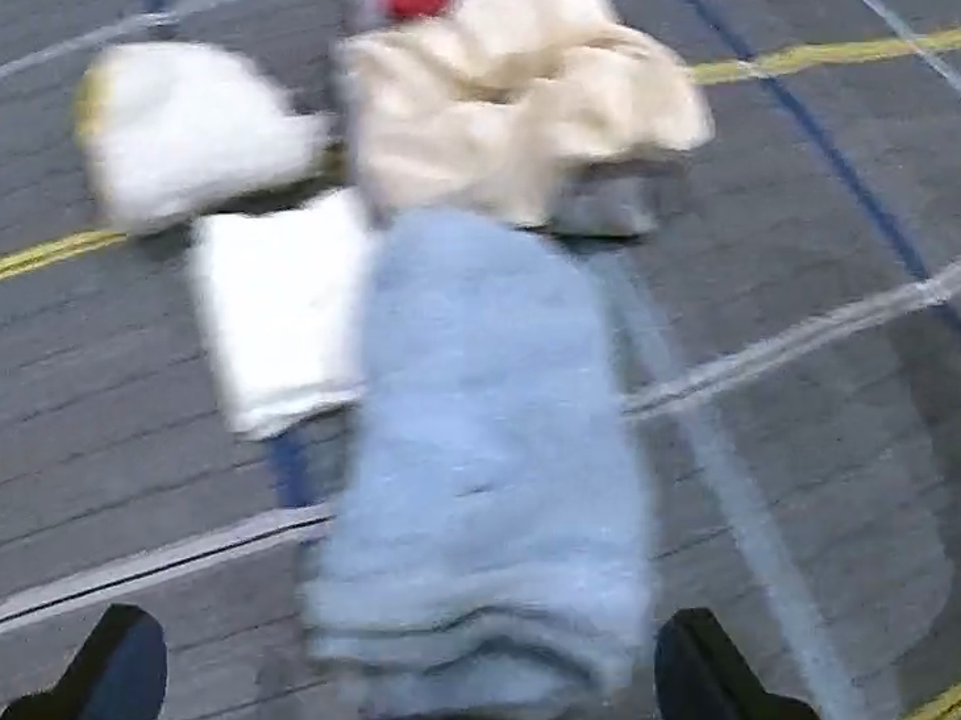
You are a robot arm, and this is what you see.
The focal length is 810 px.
1. How far should the jaws open to grab the blue towel?
6.1 cm
2. whats closer to the camera the small white cloth seen at (278, 283) or the blue towel
the blue towel
